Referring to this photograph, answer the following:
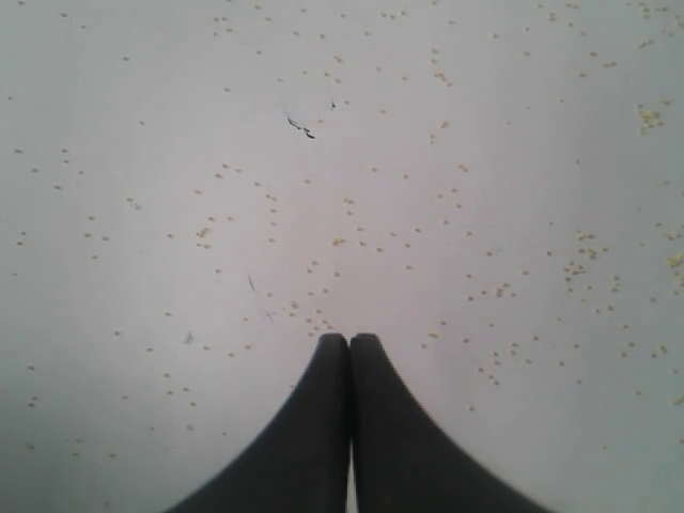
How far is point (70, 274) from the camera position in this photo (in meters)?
0.232

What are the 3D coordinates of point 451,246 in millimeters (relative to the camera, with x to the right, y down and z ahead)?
(47, 6, 220)

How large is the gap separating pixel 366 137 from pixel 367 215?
0.109ft

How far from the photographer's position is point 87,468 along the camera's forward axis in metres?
0.231

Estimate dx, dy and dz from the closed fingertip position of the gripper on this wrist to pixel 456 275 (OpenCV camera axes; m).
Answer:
(0.047, -0.014, 0.100)

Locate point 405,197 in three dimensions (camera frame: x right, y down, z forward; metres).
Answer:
(0.028, -0.015, 0.222)

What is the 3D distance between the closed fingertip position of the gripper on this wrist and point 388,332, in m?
0.104

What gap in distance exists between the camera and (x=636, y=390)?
21.4 centimetres

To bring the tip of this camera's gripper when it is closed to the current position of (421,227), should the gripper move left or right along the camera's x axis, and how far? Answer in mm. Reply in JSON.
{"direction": "right", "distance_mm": 33}

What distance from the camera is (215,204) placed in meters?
0.228

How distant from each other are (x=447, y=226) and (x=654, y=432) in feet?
0.383

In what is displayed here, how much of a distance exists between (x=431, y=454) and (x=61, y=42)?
240 millimetres

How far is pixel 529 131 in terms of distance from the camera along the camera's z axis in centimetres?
21.8

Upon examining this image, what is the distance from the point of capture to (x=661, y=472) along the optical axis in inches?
8.41

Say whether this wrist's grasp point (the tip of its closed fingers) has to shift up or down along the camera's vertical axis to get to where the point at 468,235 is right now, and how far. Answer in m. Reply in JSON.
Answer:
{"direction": "up", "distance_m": 0.031}

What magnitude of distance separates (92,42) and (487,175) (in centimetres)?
18.1

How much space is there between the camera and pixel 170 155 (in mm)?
229

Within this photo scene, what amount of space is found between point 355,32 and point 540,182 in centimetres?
10.0

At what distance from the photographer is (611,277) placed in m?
0.215

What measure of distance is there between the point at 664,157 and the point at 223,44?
18.9cm

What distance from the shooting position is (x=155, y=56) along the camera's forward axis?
231 millimetres

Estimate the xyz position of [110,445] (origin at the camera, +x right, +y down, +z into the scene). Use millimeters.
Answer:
(-100, 92, 230)
